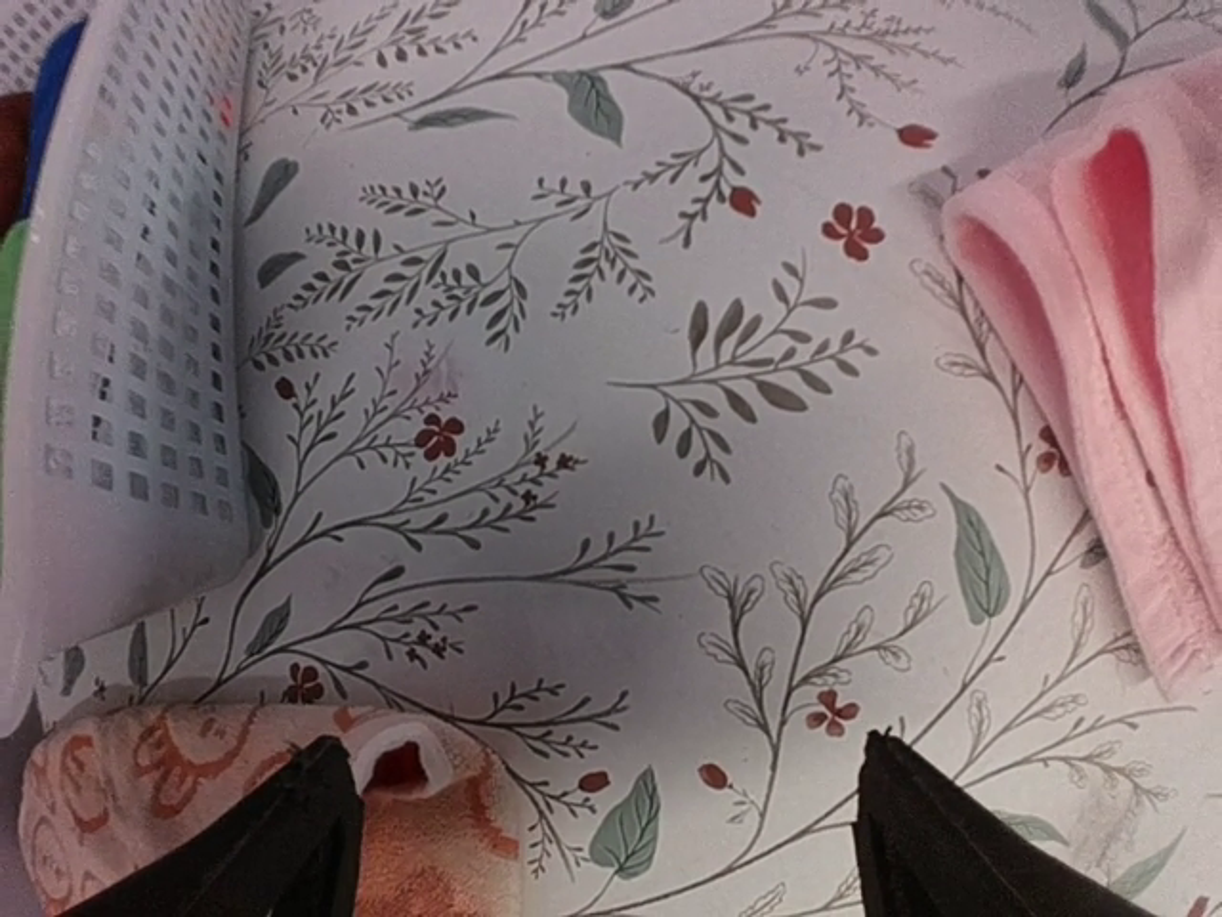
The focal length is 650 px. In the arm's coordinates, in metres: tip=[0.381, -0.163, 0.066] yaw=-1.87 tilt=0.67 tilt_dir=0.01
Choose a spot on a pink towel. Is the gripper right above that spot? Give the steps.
Pink towel: pixel (1089, 243)
Spot straight below the gripper: (666, 703)
Offset right in the image ≈ 0.108 m
Offset up in the image ≈ 0.100 m
Image right, in the arm's axes = (cos(yaw), sin(yaw)) = (cos(-1.87), sin(-1.87)) = (-0.295, -0.956)
Image up, in the arm's axes = (-sin(yaw), cos(yaw)) = (0.956, -0.295)
Move = offset right × image right + offset up × image up = 0.108 × (-0.295, -0.956) + 0.100 × (0.956, -0.295) = (0.064, -0.133) m
Target = tip + move = (0.381, -0.163) + (0.064, -0.133) = (0.445, -0.296) m
Distance to move = √(0.064² + (-0.133)²) = 0.148 m
Lined up (within 0.02 m)? 0.148 ≥ 0.02, so no
